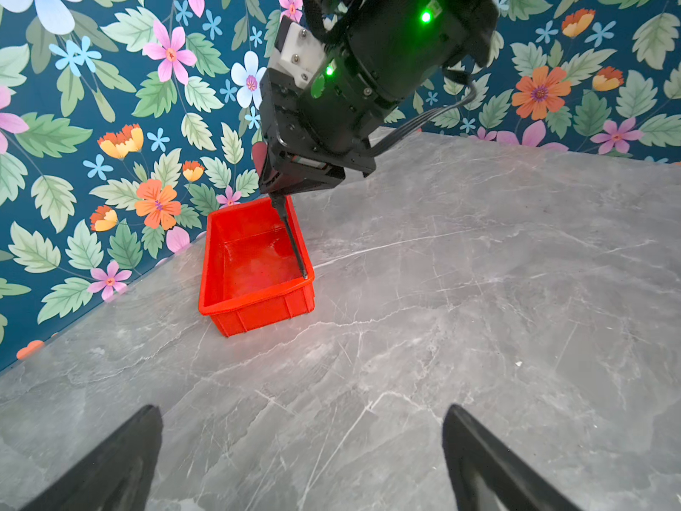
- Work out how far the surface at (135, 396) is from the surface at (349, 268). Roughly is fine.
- It's about 29 centimetres.
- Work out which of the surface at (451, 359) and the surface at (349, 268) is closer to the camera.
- The nearer one is the surface at (451, 359).
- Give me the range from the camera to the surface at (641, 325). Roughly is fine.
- Maybe 32 centimetres.
